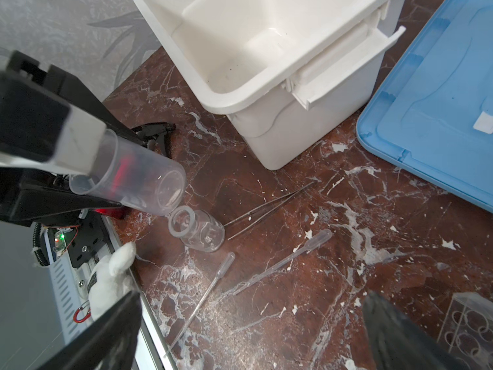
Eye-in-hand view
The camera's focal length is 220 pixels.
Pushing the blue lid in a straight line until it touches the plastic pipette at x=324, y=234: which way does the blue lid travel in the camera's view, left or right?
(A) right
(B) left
(B)
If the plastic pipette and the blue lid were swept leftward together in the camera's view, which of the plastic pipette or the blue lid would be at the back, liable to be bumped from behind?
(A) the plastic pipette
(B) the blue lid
(B)
